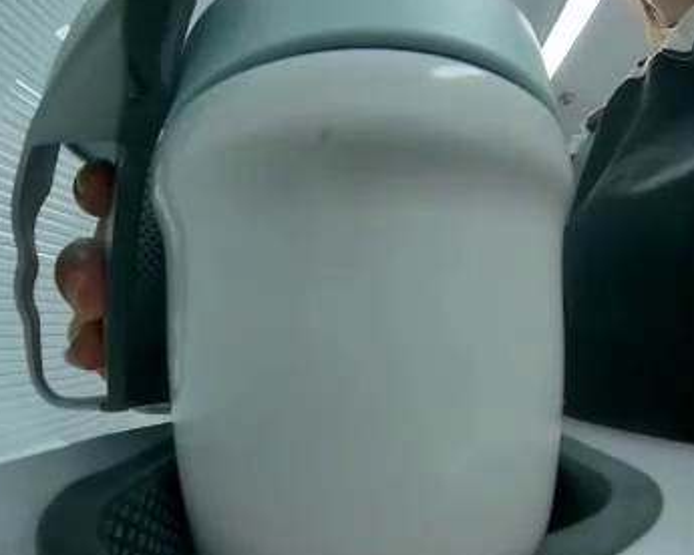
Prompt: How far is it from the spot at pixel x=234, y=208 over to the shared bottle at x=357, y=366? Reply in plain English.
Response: Close to 4.4 cm.

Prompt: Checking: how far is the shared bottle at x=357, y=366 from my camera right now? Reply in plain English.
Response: I'd say 5.8 cm.

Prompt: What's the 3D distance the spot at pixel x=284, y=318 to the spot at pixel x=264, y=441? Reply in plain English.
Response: roughly 2.9 cm

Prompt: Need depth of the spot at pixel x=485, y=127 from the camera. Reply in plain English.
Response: It's roughly 6.0 cm from the lens.

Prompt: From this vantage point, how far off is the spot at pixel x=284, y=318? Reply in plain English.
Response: About 6.1 cm from the camera.

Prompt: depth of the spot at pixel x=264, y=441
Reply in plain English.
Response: 6.2 cm or so.

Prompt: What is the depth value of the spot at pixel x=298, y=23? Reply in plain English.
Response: Around 6.3 cm.

